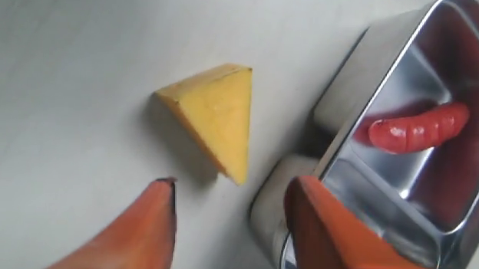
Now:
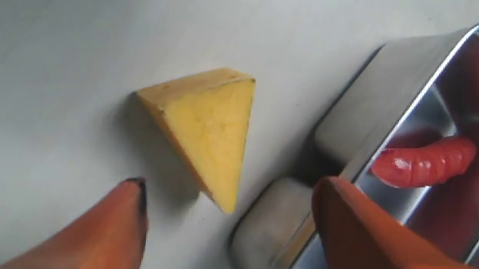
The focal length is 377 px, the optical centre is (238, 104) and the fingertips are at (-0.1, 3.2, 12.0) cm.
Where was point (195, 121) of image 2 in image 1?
[205, 107]
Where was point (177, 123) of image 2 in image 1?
[190, 110]
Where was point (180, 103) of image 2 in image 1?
[191, 94]
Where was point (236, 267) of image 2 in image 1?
[255, 235]
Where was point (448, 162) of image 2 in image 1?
[441, 127]
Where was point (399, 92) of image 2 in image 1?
[378, 67]
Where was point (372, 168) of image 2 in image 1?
[370, 139]
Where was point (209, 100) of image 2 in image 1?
[214, 89]
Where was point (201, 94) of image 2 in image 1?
[208, 85]
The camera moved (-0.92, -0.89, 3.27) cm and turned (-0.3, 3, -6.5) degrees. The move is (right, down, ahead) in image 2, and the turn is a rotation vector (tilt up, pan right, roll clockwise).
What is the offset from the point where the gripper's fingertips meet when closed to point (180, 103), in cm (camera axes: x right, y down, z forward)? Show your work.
Same point in image 1: (191, 94)
Lens distortion: small
Without the rotation = (191, 94) rotated by (0.3, -3, 6.5) degrees = (172, 86)
Shift in y = 86 - 103 = -17 px
Pixels from centre = 86 - 104 = -18 px
Depth = (focal length · move down - pixels from centre · move ahead) / shift = (377 · (-0.89) - (-18) · 3.27) / (-17) = (-335.53 - (-58.86)) / (-17) = -276.67 / (-17) = 16.3 cm
Right of the camera = (x - centre x) · depth / focal length = (180 - 238) · 16.3 / 377 = -2.5 cm
Down from the camera = (y - centre y) · depth / focal length = (103 - 104) · 16.3 / 377 = 0.0 cm
From the fingertips = (right, down, depth) - fingertips = (-2.5, 0.0, 16.3) - (-0.1, 3.2, 12.0) = (-2.4, -3.2, 4.3) cm
Between the fingers? no
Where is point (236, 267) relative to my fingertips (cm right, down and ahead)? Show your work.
Same point in image 1: (255, 235)
Lens distortion: small
Without the rotation = (255, 235) rotated by (0.3, -3, 6.5) degrees = (220, 233)
Shift in y = 233 - 267 = -34 px
Pixels from centre = 233 - 104 = 129 px
Depth = (focal length · move down - pixels from centre · move ahead) / shift = (377 · (-0.89) - 129 · 3.27) / (-34) = (-335.53 - 421.83) / (-34) = -757.36 / (-34) = 22.3 cm
Right of the camera = (x - centre x) · depth / focal length = (236 - 238) · 22.3 / 377 = -0.1 cm
Down from the camera = (y - centre y) · depth / focal length = (267 - 104) · 22.3 / 377 = 9.6 cm
From the fingertips = (right, down, depth) - fingertips = (-0.1, 9.6, 22.3) - (-0.1, 3.2, 12.0) = (0.0, 6.4, 10.3) cm
Between the fingers? no
